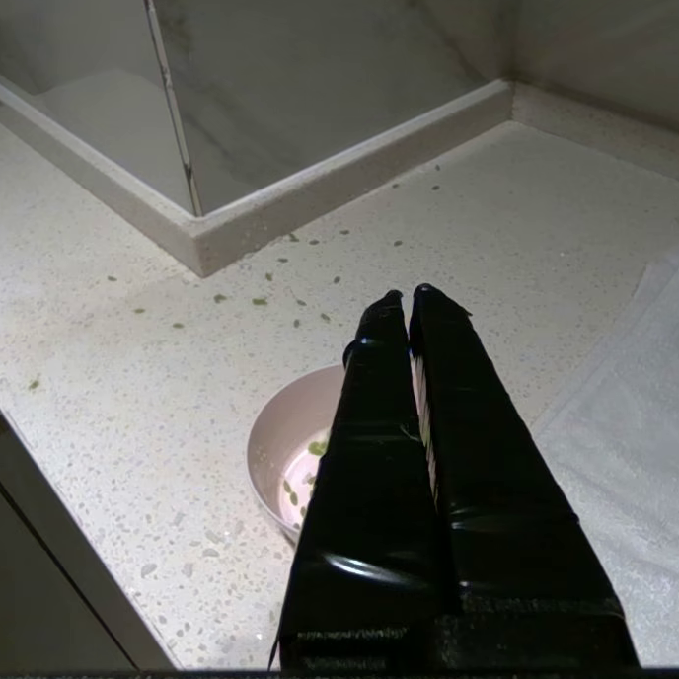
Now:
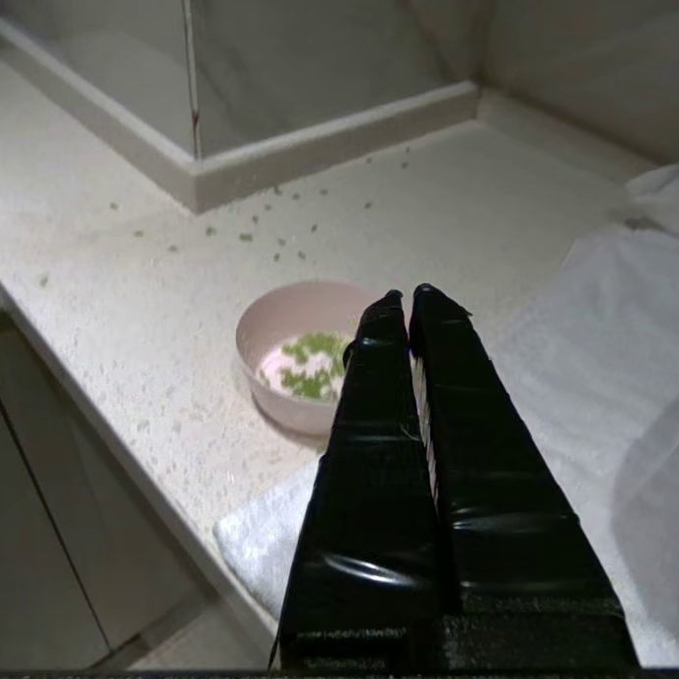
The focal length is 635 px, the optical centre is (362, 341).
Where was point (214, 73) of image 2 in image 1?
[204, 118]
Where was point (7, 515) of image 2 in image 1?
[41, 614]
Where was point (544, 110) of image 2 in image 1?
[590, 102]
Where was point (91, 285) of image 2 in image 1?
[86, 384]
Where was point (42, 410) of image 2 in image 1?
hidden
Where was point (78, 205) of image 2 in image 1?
[72, 282]
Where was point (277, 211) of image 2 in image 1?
[294, 264]
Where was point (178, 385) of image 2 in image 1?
[188, 510]
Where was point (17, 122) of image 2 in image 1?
[8, 189]
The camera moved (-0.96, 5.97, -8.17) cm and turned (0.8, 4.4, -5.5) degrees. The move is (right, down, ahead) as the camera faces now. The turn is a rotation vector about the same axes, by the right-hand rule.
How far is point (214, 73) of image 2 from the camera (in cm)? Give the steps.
Same point in image 1: (204, 118)
Lens distortion: small
Without the rotation = (204, 118) rotated by (-0.8, -4.4, 5.5) degrees = (174, 107)
Parallax in x = 174 − 214 = -40 px
Pixels from centre = 174 − 362 = -188 px
Depth = (focal length × move right − pixels from centre × move ahead) / parallax = (635 × (-0.96) − (-188) × (-8.17)) / (-40) = (-609.6 − 1535.96) / (-40) = -2145.56 / (-40) = 53.6 cm
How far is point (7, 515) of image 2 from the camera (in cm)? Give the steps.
Same point in image 1: (41, 614)
Lens distortion: small
Without the rotation = (41, 614) rotated by (-0.8, -4.4, 5.5) degrees = (-52, 601)
Parallax in y = 601 − 515 = 86 px
Pixels from centre = 601 − 341 = 260 px
Depth = (focal length × move down − pixels from centre × move ahead) / parallax = (635 × 5.97 − 260 × (-8.17)) / 86 = (3790.95 − (-2124.2)) / 86 = 5915.15 / 86 = 68.8 cm
